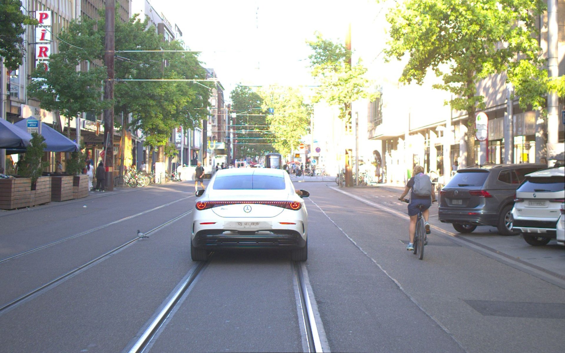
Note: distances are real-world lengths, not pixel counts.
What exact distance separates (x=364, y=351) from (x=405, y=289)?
4484 millimetres

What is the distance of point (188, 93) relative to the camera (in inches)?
2956

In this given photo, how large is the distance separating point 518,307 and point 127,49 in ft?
167

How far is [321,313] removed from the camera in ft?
34.1

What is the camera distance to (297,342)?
8.56m

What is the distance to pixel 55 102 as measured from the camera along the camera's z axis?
46.6m

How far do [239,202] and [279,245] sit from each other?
851 mm

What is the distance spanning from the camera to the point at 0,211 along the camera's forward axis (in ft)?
98.9

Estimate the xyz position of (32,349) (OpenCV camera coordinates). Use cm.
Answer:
(-204, 145, 829)

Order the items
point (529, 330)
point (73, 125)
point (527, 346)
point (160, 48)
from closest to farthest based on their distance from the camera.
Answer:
point (527, 346) → point (529, 330) → point (73, 125) → point (160, 48)

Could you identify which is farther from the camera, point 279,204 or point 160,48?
point 160,48

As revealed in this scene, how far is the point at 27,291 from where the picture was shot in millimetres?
12254

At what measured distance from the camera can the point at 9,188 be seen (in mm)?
31717

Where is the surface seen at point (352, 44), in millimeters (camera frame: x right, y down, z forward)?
(5223, -9204, 72870)

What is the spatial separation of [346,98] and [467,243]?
51.8 m

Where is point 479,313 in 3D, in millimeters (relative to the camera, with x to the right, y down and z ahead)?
(2152, 1510, 10894)

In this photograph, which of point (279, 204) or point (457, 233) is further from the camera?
point (457, 233)

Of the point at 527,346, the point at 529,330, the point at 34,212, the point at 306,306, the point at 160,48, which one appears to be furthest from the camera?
the point at 160,48

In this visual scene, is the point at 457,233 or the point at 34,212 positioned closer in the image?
the point at 457,233

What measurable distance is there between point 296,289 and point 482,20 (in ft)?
59.2

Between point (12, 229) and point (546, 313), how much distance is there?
49.4ft

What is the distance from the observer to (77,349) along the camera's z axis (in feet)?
27.5

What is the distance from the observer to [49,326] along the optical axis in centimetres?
954
